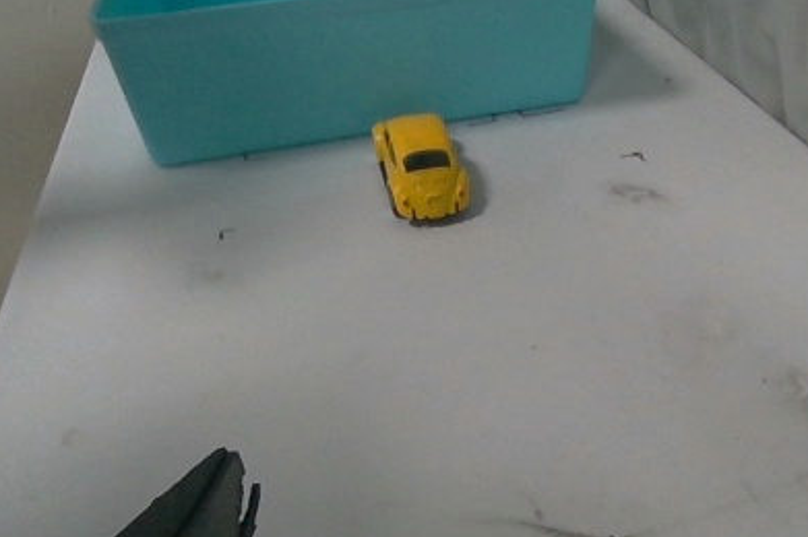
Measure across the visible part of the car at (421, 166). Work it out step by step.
Real size ≈ 4.7 cm
Edges: (383, 180), (457, 155)
Apparent size = √((457 − 383)² + (180 − 155)²) = 78 px
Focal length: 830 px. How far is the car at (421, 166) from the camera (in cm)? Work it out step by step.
Distance from the camera = focal length × real size ÷ apparent size = 830 × 4.7 ÷ 78 = 50.0 cm
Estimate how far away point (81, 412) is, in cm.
37.2
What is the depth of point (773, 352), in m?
0.381
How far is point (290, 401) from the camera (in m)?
0.370
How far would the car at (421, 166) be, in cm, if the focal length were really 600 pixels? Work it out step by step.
Distance from the camera = focal length × real size ÷ apparent size = 600 × 4.7 ÷ 78 = 36.2 cm
